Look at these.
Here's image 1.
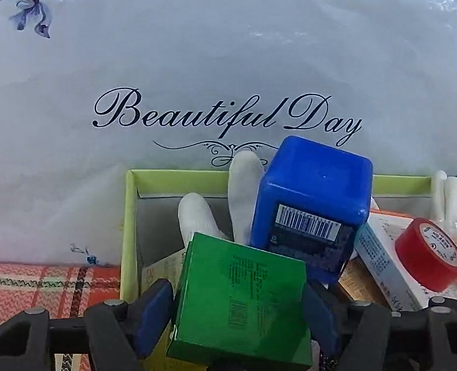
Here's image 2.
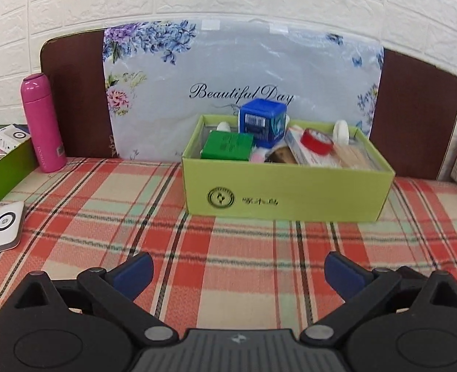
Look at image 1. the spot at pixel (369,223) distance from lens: 8.3 inches.
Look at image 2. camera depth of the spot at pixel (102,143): 19.8 inches.
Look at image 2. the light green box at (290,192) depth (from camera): 13.4 inches.
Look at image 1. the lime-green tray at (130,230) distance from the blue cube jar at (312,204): 3.8 inches.
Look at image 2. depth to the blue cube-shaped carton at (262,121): 14.3 inches.
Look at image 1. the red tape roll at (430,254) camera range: 7.1 inches.
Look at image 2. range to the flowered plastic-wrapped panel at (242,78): 16.5 inches.
